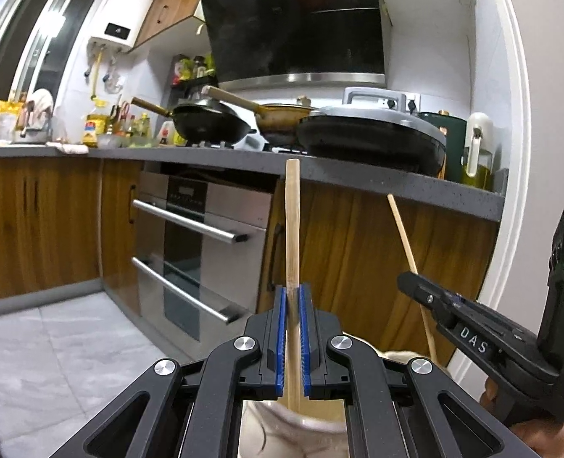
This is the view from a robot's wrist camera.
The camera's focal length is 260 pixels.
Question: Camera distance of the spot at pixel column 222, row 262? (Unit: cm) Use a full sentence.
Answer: The distance from the camera to the spot at pixel column 222, row 262 comes out to 64.0 centimeters.

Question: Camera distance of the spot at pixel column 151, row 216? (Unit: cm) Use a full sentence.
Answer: The distance from the camera to the spot at pixel column 151, row 216 comes out to 80.7 centimeters.

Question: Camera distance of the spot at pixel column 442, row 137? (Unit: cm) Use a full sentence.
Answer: The distance from the camera to the spot at pixel column 442, row 137 comes out to 43.4 centimeters.

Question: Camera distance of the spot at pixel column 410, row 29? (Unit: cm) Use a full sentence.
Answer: The distance from the camera to the spot at pixel column 410, row 29 comes out to 77.0 centimeters.

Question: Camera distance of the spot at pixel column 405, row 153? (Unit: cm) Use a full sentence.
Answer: The distance from the camera to the spot at pixel column 405, row 153 comes out to 39.1 centimeters.

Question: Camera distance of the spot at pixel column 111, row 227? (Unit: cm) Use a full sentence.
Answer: The distance from the camera to the spot at pixel column 111, row 227 comes out to 102.4 centimeters.

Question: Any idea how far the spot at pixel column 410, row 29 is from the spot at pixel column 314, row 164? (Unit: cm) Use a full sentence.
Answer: The distance of the spot at pixel column 410, row 29 from the spot at pixel column 314, row 164 is about 95.3 centimeters.

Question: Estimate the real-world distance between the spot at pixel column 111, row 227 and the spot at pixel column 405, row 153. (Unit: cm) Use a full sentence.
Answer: The spot at pixel column 405, row 153 lies at a distance from the spot at pixel column 111, row 227 of about 120.0 centimeters.

